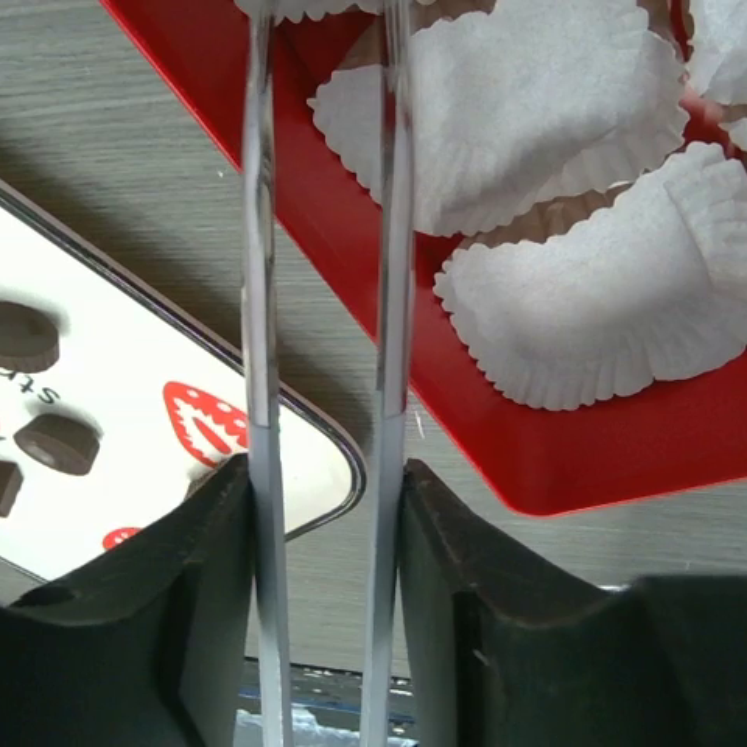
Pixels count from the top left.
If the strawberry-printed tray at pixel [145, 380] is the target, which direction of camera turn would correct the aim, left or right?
left
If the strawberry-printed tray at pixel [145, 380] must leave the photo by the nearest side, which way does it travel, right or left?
left
